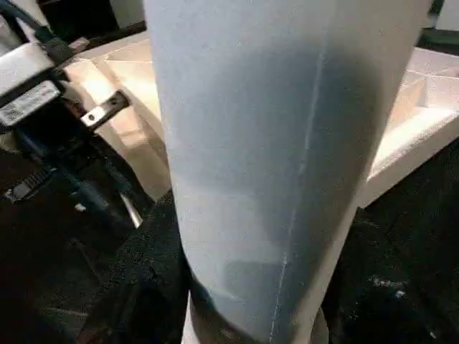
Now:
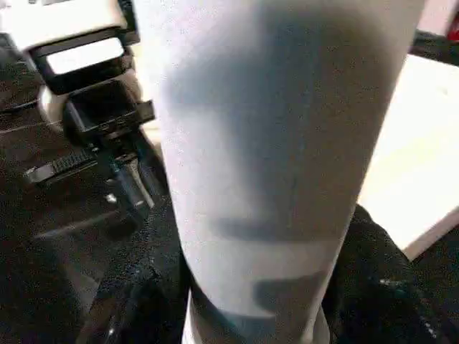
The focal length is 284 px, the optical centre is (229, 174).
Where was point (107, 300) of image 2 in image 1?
on the gripper
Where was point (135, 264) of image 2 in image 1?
on the gripper
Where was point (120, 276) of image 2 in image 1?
on the gripper
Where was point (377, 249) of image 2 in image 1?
on the gripper
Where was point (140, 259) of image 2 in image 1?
on the gripper
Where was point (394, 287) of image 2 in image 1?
on the gripper
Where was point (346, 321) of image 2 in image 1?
on the gripper
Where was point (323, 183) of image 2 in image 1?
on the gripper
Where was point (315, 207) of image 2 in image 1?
on the gripper
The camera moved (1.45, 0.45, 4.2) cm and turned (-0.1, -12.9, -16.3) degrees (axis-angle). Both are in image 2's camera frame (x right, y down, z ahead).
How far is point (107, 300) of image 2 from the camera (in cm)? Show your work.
Same point in image 1: it moves with the camera, so can't triangulate
Depth: about 5.8 cm
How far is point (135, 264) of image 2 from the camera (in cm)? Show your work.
Same point in image 1: it moves with the camera, so can't triangulate
Depth: about 6.5 cm
